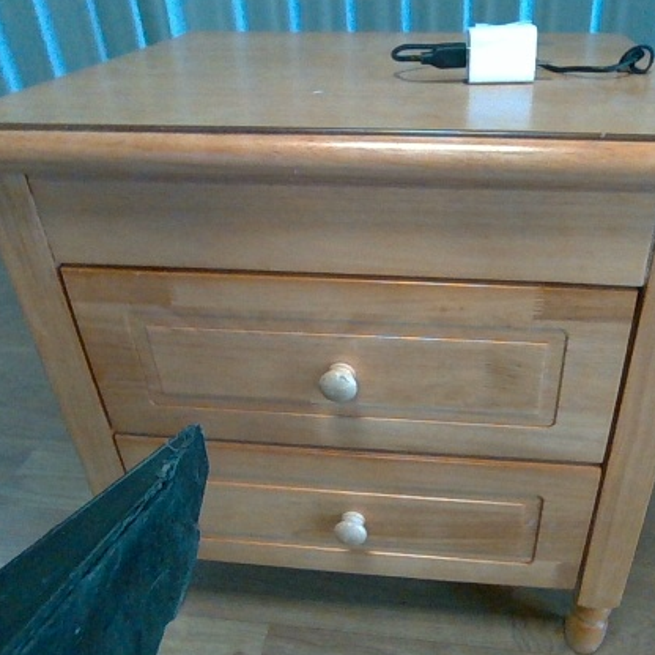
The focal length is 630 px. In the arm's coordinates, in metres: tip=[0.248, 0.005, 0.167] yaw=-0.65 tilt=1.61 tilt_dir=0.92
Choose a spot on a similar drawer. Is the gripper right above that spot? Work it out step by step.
Similar drawer: at (370, 506)
Where the gripper would land: below the image
Offset right in the image ≈ -0.041 m
Offset up in the image ≈ 0.289 m
Image right, in the arm's axes = (cos(yaw), sin(yaw)) = (cos(-0.65), sin(-0.65)) = (0.796, -0.605)
Image up, in the arm's axes = (-sin(yaw), cos(yaw)) = (0.605, 0.796)
Move = offset right × image right + offset up × image up = -0.041 × (0.796, -0.605) + 0.289 × (0.605, 0.796) = (0.142, 0.255) m
New position = tip + move = (0.248, 0.005) + (0.142, 0.255) = (0.390, 0.260) m
Length of the move = √(0.142² + 0.255²) = 0.292 m
Lined up (within 0.02 m)? 0.292 ≥ 0.02, so no
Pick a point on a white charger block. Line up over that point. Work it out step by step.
White charger block: at (501, 54)
Where the gripper would land: below the image
Offset right in the image ≈ 0.061 m
Offset up in the image ≈ 0.379 m
Image right, in the arm's axes = (cos(yaw), sin(yaw)) = (cos(-0.65), sin(-0.65)) = (0.796, -0.605)
Image up, in the arm's axes = (-sin(yaw), cos(yaw)) = (0.605, 0.796)
Move = offset right × image right + offset up × image up = 0.061 × (0.796, -0.605) + 0.379 × (0.605, 0.796) = (0.278, 0.265) m
New position = tip + move = (0.248, 0.005) + (0.278, 0.265) = (0.526, 0.270) m
Length of the move = √(0.278² + 0.265²) = 0.384 m
Lined up before moving (within 0.02 m)? 0.384 ≥ 0.02, so no
